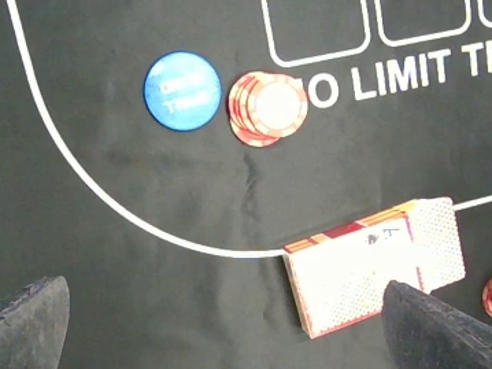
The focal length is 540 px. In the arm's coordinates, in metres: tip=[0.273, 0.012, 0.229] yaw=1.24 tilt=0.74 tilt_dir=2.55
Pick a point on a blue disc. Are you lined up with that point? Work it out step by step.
Blue disc: pixel (181, 85)
Where the gripper would land, going straight down: (153, 200)
Offset right in the picture ≈ 0.018 m
Offset up in the picture ≈ 0.074 m
Picture right, in the arm's axes = (cos(yaw), sin(yaw)) = (cos(1.24), sin(1.24)) = (0.325, 0.946)
Picture up, in the arm's axes = (-sin(yaw), cos(yaw)) = (-0.946, 0.325)
Move = offset right * picture right + offset up * picture up = 0.018 * (0.325, 0.946) + 0.074 * (-0.946, 0.325) = (-0.064, 0.041) m
Goal = tip + move = (0.273, 0.012) + (-0.064, 0.041) = (0.209, 0.053) m
Length of the move = sqrt((-0.064)^2 + 0.041^2) = 0.076 m
Lined up (within 0.02 m)? 0.076 >= 0.02, so no
